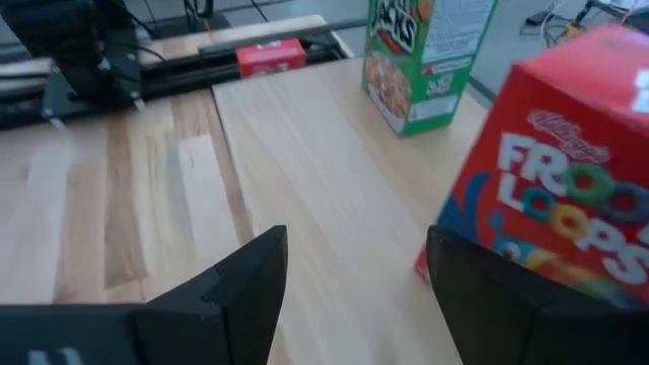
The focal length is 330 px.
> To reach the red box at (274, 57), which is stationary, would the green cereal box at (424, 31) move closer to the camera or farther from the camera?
Farther.
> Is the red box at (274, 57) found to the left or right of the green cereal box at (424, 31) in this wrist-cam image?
Left.
